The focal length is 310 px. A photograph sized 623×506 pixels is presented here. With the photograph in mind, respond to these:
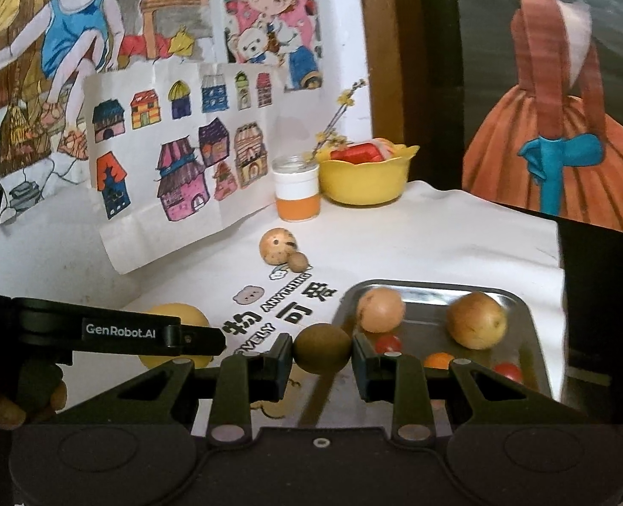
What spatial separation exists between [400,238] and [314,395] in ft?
1.040

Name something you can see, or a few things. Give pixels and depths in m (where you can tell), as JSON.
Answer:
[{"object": "tray", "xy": [527, 342], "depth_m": 0.242}, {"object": "yellow bowl", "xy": [363, 180], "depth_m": 0.550}, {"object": "brownish pear-like fruit", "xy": [476, 321], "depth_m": 0.241}, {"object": "small orange fruit", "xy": [440, 360]}, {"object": "small brown kiwi", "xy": [322, 348], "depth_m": 0.129}, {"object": "tan round fruit", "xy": [380, 310], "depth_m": 0.294}]

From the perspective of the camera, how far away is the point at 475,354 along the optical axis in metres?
0.258

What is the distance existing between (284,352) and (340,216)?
47.9 centimetres

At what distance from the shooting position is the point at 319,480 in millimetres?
42

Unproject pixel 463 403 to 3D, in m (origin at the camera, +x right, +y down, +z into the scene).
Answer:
(0.038, 0.037, 0.066)

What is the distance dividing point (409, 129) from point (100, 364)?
0.741 metres

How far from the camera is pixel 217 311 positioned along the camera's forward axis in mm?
365

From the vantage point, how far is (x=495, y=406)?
0.190 feet

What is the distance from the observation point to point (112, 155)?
33.0 centimetres

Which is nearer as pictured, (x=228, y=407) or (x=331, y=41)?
(x=228, y=407)

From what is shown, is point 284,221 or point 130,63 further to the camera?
point 284,221

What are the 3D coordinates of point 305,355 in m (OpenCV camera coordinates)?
(-0.003, 0.043, 0.130)

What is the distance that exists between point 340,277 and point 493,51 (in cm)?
74.1

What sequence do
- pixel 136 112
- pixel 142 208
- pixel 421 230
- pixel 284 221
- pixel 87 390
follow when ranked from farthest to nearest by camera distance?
pixel 284 221 > pixel 421 230 > pixel 142 208 > pixel 136 112 > pixel 87 390

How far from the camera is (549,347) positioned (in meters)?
0.245

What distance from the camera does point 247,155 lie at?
508 mm

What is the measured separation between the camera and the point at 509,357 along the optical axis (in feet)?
0.803
